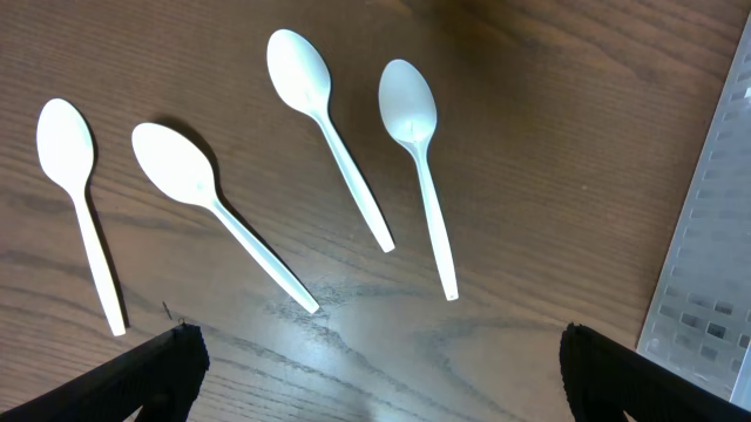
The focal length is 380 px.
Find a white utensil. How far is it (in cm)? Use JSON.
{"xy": [300, 80], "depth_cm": 25.6}
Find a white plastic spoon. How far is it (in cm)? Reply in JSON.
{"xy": [173, 162], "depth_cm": 25.6}
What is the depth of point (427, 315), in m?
0.267
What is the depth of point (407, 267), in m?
0.265
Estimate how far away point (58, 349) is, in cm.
26.7
